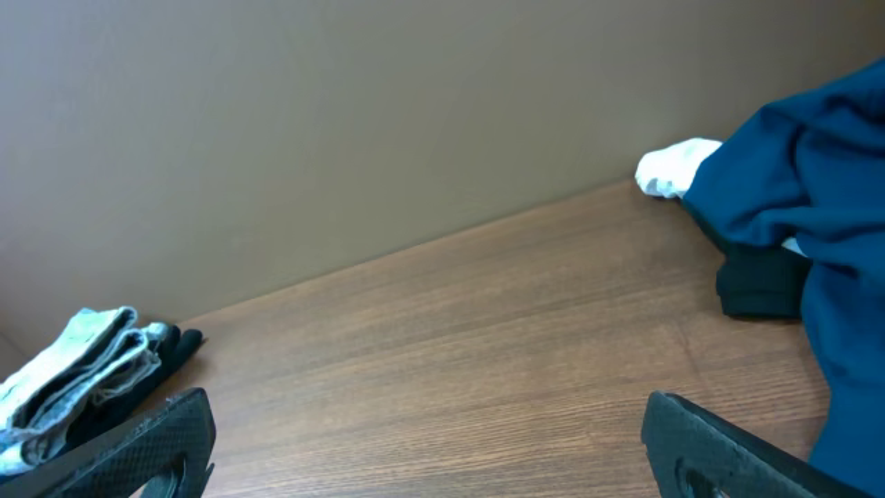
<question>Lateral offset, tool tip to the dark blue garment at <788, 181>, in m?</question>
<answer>0.251m right</answer>
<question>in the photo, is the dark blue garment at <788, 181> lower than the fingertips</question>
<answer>no</answer>
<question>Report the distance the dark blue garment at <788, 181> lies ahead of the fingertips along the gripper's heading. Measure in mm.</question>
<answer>241mm</answer>
